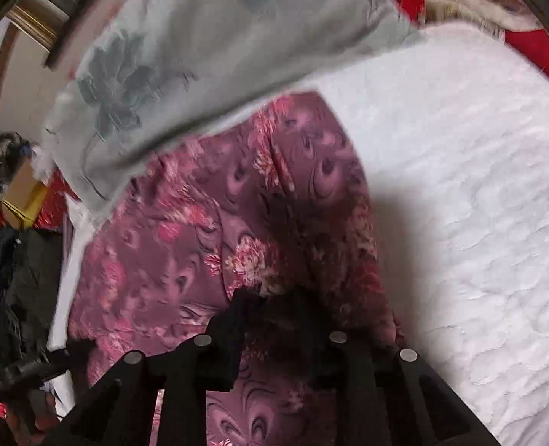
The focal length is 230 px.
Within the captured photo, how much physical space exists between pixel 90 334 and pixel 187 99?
30.2 cm

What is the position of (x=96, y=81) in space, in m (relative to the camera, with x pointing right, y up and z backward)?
(-0.253, 0.210, -0.218)

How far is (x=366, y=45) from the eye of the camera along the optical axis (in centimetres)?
18.2

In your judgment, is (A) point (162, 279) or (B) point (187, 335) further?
(A) point (162, 279)

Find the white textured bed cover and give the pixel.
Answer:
[473,202]

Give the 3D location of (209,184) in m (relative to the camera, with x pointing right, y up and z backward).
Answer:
(-0.051, 0.031, -0.180)

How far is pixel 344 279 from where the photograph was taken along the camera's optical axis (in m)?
0.098

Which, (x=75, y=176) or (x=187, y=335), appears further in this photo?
(x=75, y=176)

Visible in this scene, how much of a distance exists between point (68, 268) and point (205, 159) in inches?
23.64

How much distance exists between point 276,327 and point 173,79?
27.2 centimetres

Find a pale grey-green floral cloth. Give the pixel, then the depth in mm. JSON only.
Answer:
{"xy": [173, 69], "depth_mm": 209}

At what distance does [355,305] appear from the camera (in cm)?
9.1

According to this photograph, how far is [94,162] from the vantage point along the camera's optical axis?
29.0 centimetres

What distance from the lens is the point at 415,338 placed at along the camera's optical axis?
0.250ft

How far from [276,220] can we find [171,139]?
22.8 cm

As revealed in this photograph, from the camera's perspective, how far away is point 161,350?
0.440ft

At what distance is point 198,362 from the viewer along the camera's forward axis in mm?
65

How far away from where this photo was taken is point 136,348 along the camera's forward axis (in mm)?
148
